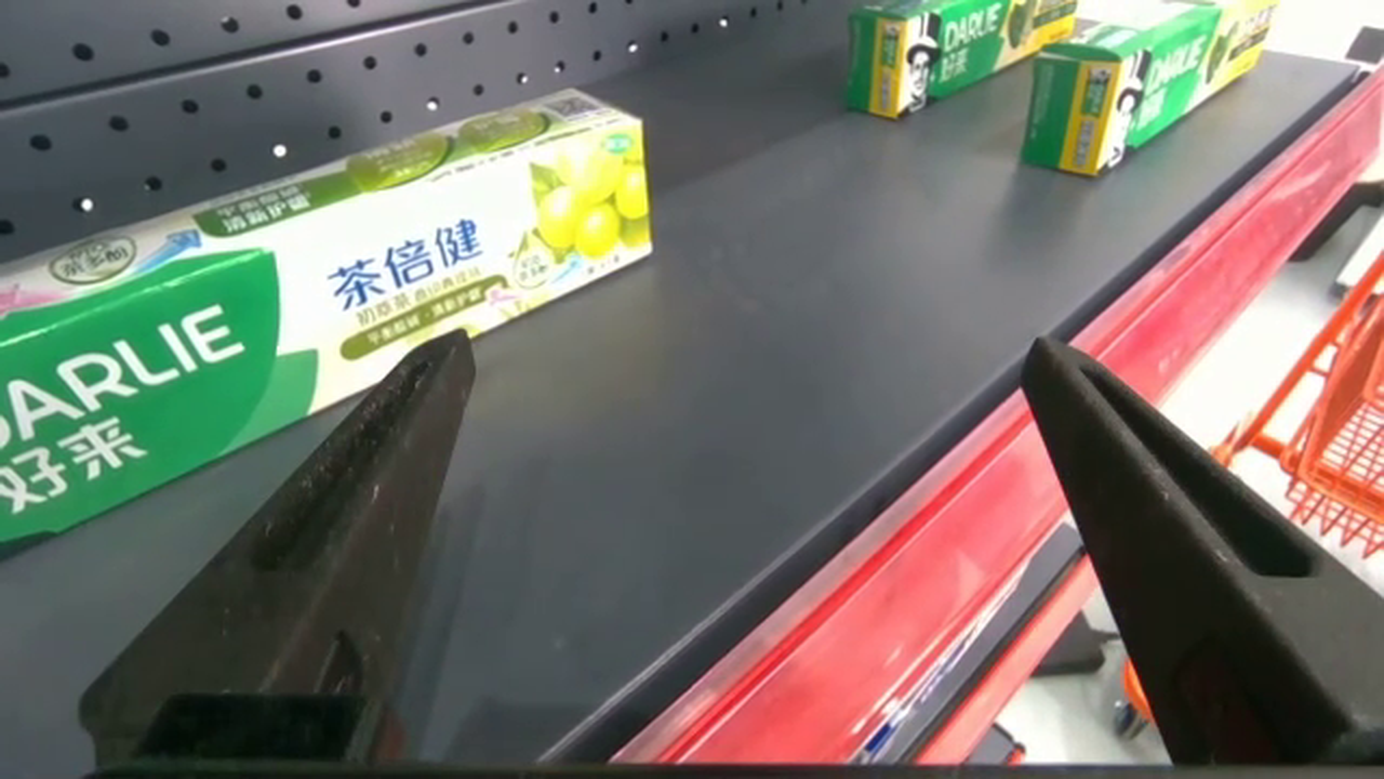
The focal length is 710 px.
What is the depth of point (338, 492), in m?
0.090
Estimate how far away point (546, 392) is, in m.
0.212
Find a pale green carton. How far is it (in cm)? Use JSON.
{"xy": [325, 282], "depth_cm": 19.4}
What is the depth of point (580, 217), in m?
0.233
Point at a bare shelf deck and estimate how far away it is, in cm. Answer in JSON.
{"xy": [757, 410], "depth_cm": 20.4}
